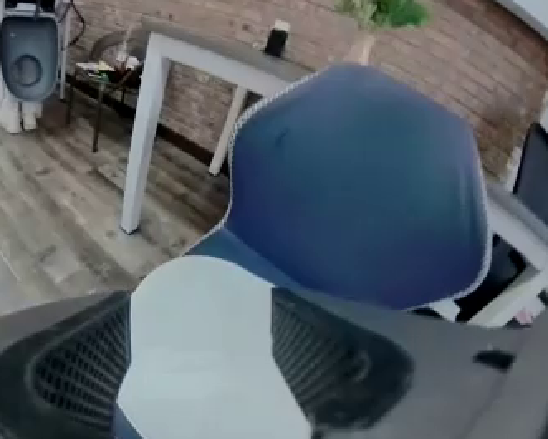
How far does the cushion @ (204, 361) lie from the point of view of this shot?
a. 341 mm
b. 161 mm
a. 341 mm
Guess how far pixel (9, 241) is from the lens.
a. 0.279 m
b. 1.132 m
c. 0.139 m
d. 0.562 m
d. 0.562 m
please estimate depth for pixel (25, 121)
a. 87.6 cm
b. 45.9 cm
a. 87.6 cm
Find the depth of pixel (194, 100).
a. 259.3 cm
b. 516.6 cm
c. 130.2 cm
c. 130.2 cm
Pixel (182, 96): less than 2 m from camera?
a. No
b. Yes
b. Yes
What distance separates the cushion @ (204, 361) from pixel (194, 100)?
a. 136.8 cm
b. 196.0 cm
a. 136.8 cm
